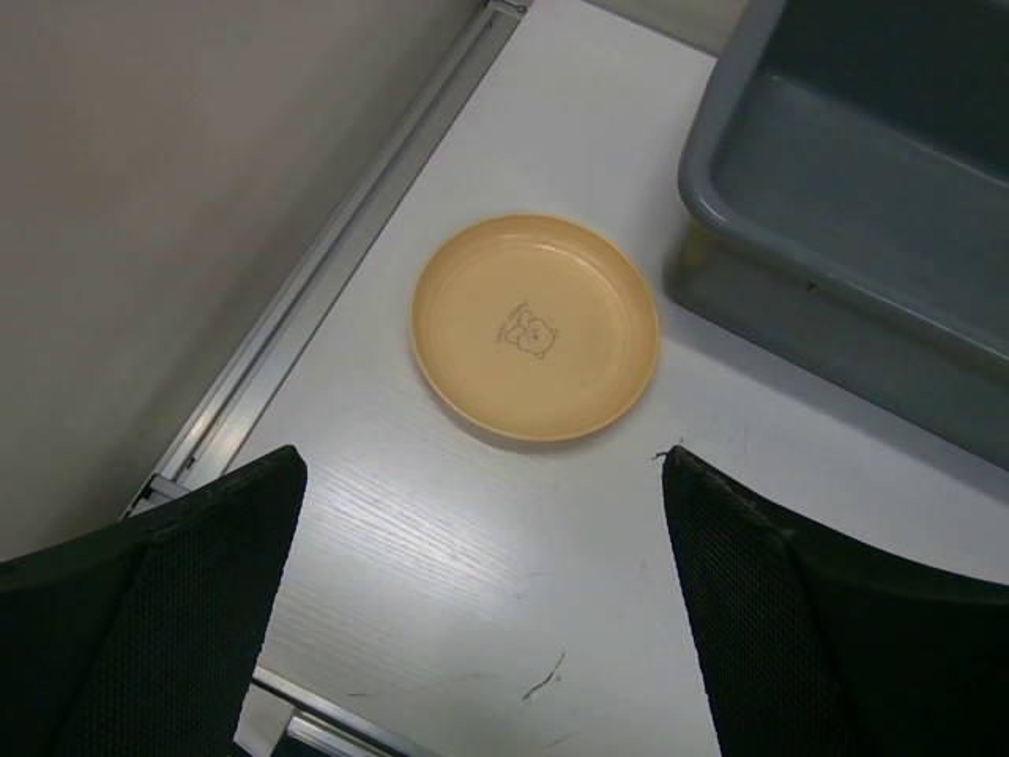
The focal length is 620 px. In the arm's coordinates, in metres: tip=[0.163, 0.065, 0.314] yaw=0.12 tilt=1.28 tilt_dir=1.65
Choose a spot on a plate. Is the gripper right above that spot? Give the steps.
Plate: pixel (533, 324)
Spot straight below the gripper: (439, 576)
Error right in the picture ≈ 0.066 m
Error up in the picture ≈ 0.198 m
Picture right, in the arm's axes = (cos(yaw), sin(yaw)) = (cos(0.12), sin(0.12)) = (0.993, 0.120)
Picture up, in the arm's axes = (-sin(yaw), cos(yaw)) = (-0.120, 0.993)
Move = error right * picture right + error up * picture up = 0.066 * (0.993, 0.120) + 0.198 * (-0.120, 0.993) = (0.042, 0.205) m
Goal = tip + move = (0.163, 0.065) + (0.042, 0.205) = (0.205, 0.270) m
Length of the move = sqrt(0.042^2 + 0.205^2) = 0.209 m
Lined up (within 0.02 m)? 0.209 >= 0.02, so no
